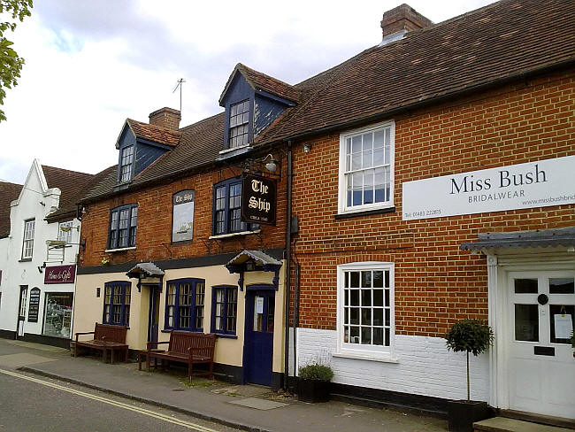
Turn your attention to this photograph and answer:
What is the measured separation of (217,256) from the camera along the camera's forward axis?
15148 mm

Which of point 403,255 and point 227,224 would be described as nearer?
point 403,255

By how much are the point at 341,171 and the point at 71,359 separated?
11.7 metres

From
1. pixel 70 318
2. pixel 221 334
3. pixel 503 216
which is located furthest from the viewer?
pixel 70 318

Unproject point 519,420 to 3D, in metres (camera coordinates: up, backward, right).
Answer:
(-3.12, -8.56, 3.53)

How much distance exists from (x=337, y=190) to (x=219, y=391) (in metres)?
5.31

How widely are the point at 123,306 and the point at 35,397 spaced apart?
23.5 ft

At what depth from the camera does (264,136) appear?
47.8ft

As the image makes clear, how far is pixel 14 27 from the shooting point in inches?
289

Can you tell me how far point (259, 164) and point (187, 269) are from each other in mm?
4180

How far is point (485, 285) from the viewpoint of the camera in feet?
30.8

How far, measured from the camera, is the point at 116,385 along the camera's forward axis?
1341 cm

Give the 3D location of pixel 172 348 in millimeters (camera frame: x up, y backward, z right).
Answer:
(-3747, -15938, -3270)

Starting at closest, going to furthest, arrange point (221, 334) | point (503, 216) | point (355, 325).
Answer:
point (503, 216), point (355, 325), point (221, 334)

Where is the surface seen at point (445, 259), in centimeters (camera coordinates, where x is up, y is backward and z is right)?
(-78, -1002, 281)

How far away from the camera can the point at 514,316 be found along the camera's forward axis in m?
9.13

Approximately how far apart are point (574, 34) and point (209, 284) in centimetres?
1028

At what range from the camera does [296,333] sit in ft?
40.8

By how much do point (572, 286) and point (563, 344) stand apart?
900 millimetres

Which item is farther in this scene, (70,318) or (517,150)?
(70,318)

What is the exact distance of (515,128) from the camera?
31.1 feet

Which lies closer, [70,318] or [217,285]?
[217,285]

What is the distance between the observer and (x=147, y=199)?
60.8 ft
